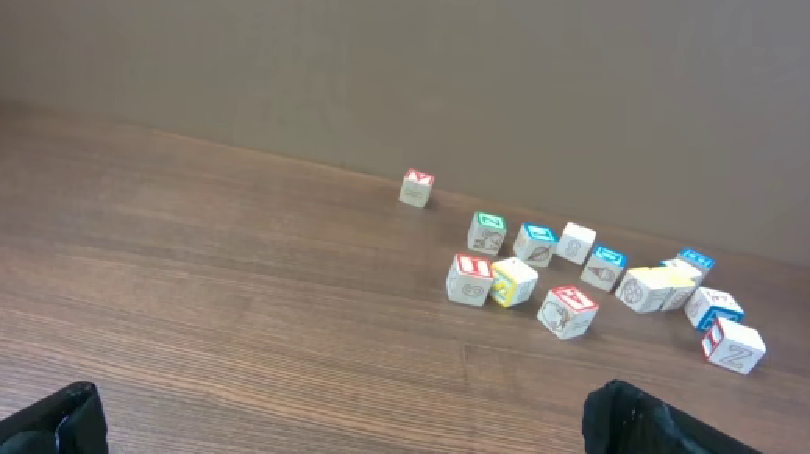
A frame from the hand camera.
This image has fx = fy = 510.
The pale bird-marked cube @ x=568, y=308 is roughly 4.3 cm across.
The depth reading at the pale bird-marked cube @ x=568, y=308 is 40.7 cm.
